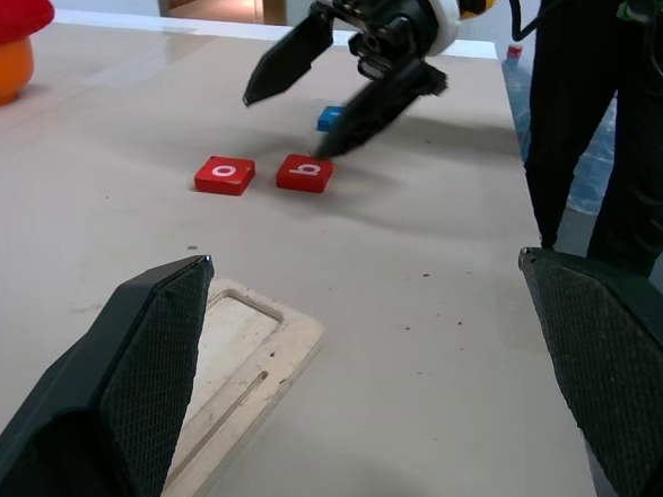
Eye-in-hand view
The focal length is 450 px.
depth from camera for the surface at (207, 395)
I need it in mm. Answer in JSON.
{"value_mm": 163}
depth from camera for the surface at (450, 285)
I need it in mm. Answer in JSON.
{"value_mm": 217}
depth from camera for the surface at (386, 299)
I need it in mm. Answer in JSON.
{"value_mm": 207}
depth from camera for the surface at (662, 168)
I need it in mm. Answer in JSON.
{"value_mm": 821}
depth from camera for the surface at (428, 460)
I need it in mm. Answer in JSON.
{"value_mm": 147}
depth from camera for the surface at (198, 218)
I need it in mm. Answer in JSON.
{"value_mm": 255}
